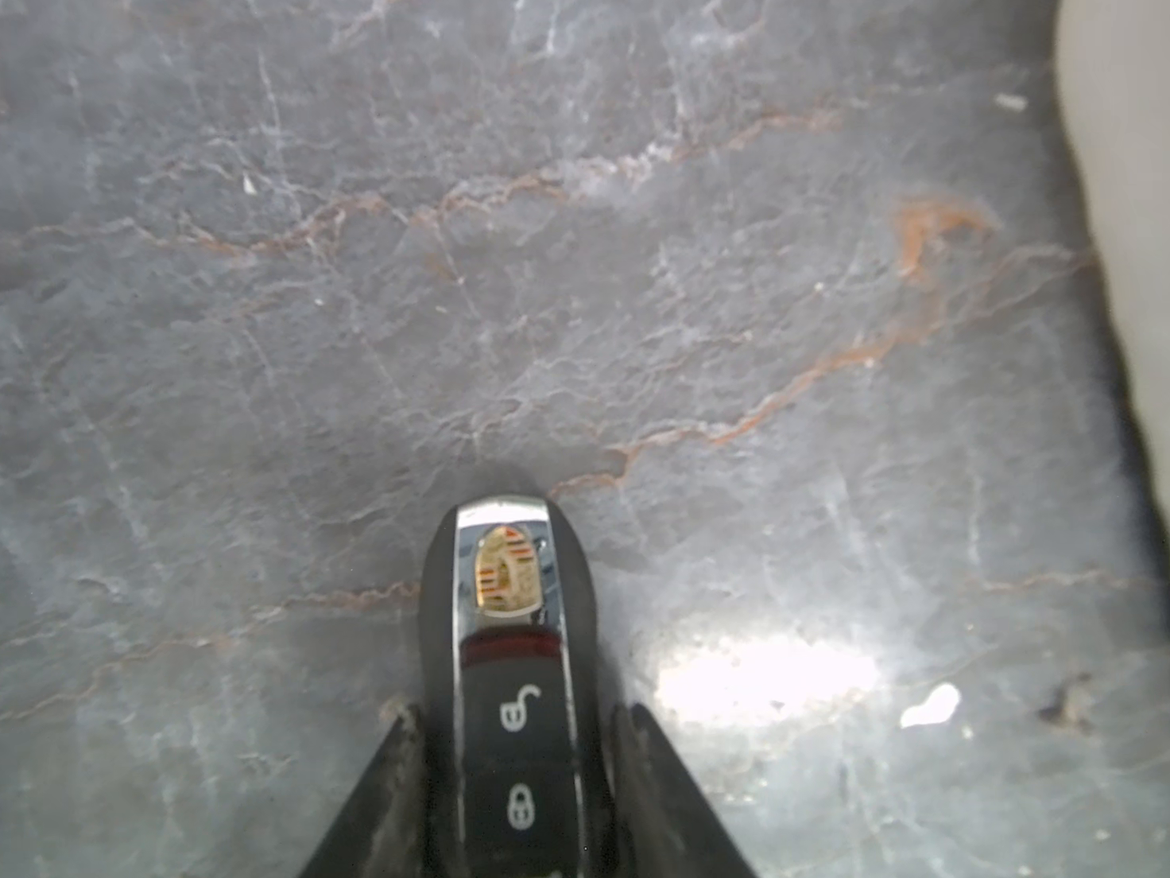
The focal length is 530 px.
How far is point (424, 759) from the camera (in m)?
0.082
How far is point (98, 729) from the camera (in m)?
0.095
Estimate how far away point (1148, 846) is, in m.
0.103
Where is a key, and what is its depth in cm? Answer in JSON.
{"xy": [511, 604], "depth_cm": 8.3}
